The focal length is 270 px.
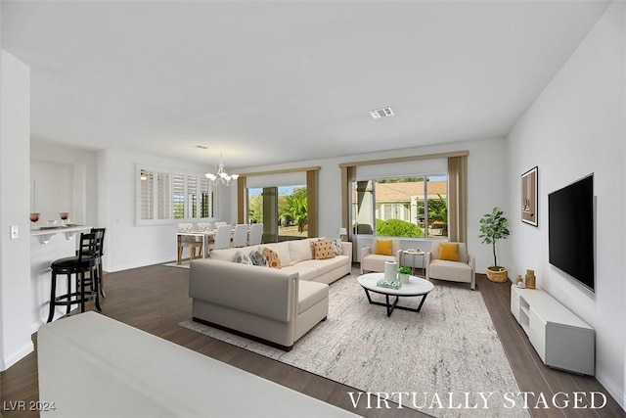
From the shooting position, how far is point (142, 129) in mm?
4449

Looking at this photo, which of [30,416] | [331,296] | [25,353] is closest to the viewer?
[30,416]

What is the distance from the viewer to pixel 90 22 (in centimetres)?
194

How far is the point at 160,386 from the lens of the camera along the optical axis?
1.75 feet

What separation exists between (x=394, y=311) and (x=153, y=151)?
5.93 metres

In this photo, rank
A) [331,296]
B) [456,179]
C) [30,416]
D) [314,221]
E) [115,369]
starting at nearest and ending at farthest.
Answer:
1. [115,369]
2. [30,416]
3. [331,296]
4. [456,179]
5. [314,221]

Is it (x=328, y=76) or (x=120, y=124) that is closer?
(x=328, y=76)

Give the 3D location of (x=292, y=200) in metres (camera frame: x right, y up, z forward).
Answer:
(-0.58, 0.26, 7.68)

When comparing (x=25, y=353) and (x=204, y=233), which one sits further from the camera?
(x=204, y=233)

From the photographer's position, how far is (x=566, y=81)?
256cm

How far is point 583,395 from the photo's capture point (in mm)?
1859

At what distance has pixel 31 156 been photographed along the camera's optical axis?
497 centimetres

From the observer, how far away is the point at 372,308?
3414 millimetres

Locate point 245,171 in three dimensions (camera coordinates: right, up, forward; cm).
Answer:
(-205, 114, 812)

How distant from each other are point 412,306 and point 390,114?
2.66 meters

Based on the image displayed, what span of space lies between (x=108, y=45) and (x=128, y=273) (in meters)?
4.65

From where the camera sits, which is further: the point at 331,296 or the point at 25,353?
the point at 331,296

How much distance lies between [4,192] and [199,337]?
6.79ft

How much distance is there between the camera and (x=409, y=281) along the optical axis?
3.53m

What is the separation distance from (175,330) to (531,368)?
10.9 ft

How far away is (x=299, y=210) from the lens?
25.0ft

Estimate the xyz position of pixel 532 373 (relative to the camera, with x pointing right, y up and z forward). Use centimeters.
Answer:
(174, -130, 210)

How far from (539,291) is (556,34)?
2520 millimetres
